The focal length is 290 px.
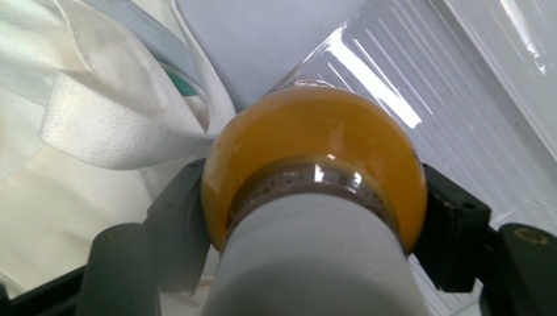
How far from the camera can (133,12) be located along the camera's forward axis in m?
0.195

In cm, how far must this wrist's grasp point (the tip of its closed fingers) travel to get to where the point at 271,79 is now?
11.5

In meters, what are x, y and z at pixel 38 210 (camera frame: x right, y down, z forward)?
(-0.194, 0.042, 0.230)

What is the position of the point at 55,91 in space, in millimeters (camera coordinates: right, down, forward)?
(-74, -23, 95)

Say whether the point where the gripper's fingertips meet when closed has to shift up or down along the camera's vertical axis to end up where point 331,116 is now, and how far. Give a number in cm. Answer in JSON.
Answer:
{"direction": "up", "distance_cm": 1.9}

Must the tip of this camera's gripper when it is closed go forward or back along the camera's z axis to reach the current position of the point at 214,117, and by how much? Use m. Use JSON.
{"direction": "forward", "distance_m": 0.061}

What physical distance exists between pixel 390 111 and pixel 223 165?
0.169m

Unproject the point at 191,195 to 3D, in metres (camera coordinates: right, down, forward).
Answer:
(-0.025, 0.011, 0.083)

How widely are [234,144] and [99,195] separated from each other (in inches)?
8.30

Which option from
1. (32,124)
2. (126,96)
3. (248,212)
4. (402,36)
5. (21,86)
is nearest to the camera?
(248,212)

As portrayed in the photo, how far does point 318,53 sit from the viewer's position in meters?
0.199

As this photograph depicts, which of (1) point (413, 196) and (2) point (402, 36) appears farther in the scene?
(2) point (402, 36)

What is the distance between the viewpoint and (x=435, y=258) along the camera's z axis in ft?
0.265

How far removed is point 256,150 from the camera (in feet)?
0.243

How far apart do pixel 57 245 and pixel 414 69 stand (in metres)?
0.302

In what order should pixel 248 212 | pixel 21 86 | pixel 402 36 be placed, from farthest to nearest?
1. pixel 402 36
2. pixel 21 86
3. pixel 248 212

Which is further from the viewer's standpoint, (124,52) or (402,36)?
(402,36)

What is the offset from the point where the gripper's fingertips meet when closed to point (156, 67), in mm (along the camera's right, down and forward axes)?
(-75, -58, 43)

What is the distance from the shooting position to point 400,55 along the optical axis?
0.198 meters

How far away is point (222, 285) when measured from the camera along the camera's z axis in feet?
0.170

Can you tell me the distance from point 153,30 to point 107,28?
0.225 feet

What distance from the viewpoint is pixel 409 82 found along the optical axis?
0.666 ft

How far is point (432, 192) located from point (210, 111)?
13.4cm

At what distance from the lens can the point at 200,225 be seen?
0.085 meters

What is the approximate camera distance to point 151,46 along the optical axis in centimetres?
20.1
